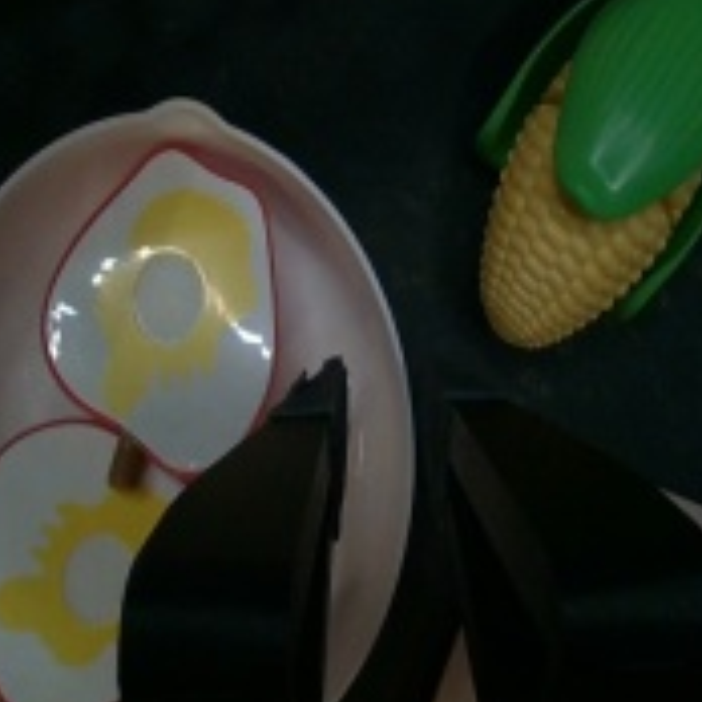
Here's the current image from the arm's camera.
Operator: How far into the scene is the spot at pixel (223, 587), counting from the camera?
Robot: about 0.074 metres
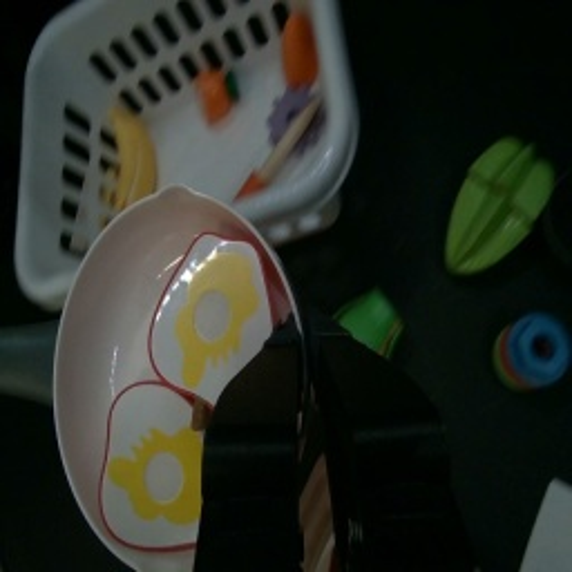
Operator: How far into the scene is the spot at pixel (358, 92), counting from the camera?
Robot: about 0.348 metres
